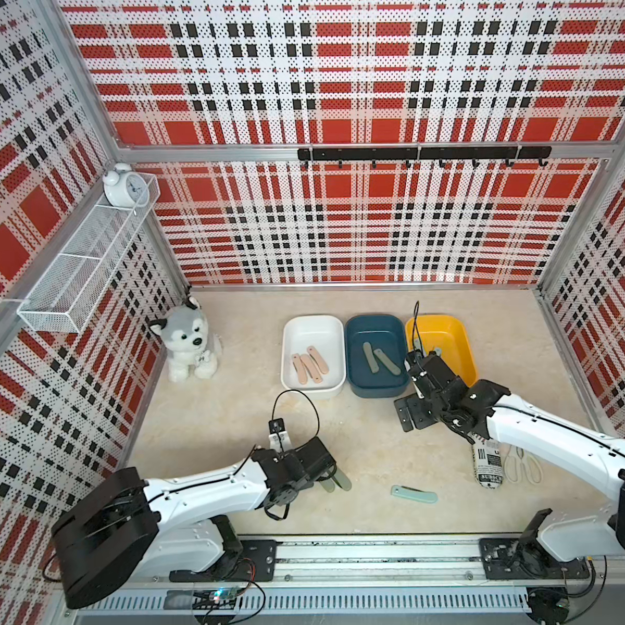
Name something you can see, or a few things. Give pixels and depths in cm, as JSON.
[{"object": "olive knife", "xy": [367, 348], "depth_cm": 107.6}, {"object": "olive knife", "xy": [395, 369], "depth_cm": 103.2}]
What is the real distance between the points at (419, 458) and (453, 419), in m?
0.332
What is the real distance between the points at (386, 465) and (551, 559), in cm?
35.5
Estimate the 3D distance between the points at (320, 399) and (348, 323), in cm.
22.2
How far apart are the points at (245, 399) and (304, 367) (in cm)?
17.4
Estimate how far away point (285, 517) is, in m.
0.703
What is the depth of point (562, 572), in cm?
72.9
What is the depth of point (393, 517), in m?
0.809
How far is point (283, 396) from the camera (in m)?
0.767
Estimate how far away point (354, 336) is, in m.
1.106
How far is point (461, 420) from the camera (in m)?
0.585
